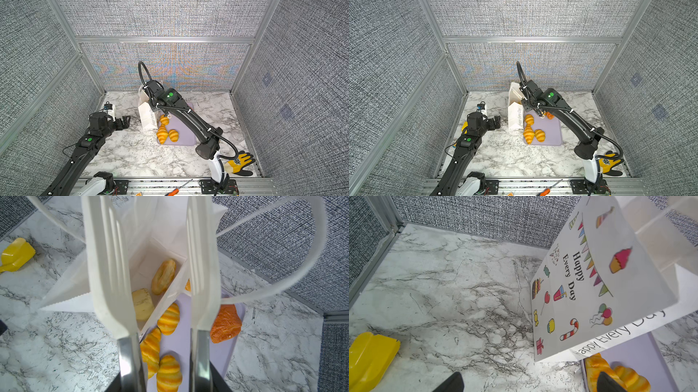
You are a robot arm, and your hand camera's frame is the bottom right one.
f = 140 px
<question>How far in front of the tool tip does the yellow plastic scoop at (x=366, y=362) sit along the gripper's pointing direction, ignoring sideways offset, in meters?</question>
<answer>0.109 meters</answer>
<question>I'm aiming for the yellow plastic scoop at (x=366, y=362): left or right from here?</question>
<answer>left</answer>
